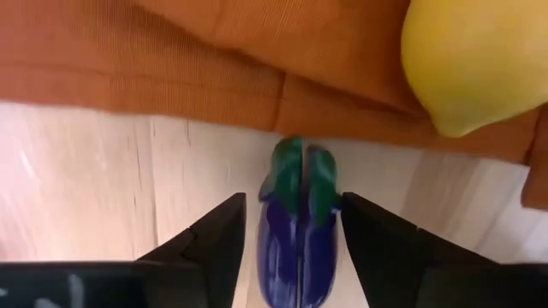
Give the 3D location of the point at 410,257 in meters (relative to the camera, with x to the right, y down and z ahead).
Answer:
(0.033, 0.024, 0.065)

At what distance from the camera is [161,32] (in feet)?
0.298

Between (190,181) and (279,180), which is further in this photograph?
(190,181)

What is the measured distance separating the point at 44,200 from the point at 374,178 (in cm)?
14.9

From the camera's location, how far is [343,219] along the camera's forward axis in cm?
10.5

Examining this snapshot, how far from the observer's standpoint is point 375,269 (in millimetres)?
81

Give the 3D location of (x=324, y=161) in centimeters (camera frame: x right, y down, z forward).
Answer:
(1.9, 0.2, 10.2)

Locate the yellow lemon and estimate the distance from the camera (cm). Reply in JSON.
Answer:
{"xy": [479, 60], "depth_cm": 6.8}

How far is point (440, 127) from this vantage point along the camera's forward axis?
0.303 feet

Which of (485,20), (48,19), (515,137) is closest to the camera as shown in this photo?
(485,20)

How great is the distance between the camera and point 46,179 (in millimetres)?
118

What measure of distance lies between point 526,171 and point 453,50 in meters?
0.094

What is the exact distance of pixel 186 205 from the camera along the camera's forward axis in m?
0.128

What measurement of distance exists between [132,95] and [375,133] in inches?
3.70

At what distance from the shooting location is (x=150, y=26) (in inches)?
3.54

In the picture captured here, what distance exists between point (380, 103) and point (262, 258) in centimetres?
7.0

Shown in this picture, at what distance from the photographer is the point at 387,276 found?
0.075 metres

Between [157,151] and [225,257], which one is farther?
[157,151]
